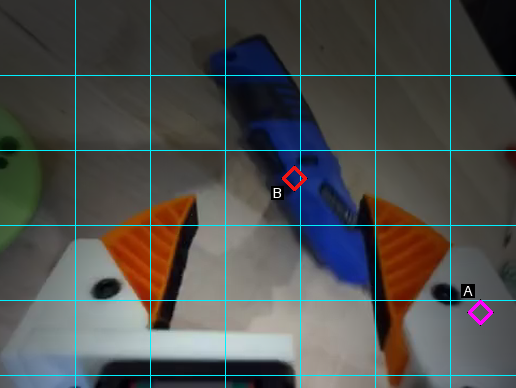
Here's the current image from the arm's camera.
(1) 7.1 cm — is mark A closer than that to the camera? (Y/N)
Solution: N
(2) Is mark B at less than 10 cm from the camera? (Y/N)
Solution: N
